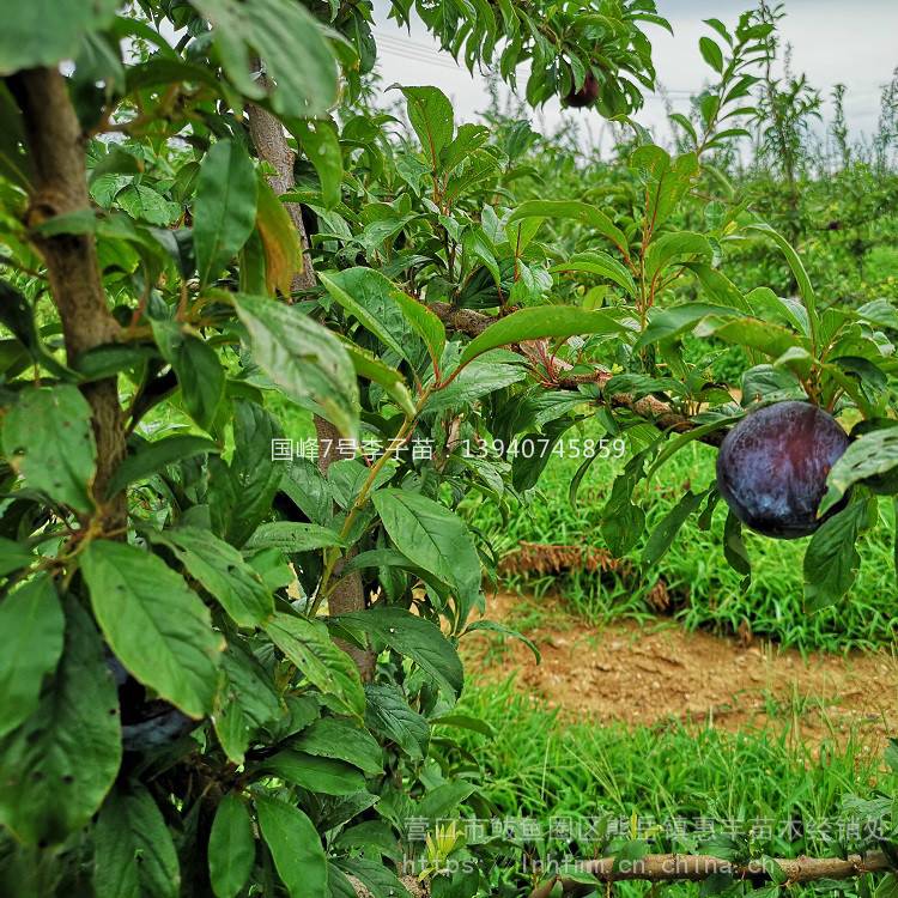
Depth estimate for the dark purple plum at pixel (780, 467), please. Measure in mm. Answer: 601
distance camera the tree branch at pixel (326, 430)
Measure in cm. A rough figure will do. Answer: 90
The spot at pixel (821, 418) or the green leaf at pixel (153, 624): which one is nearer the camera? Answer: green leaf at pixel (153, 624)
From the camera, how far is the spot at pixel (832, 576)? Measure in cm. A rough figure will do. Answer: 60
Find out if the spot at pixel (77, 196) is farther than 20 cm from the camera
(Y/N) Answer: Y.
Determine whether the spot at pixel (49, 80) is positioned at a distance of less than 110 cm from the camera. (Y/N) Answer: Y.
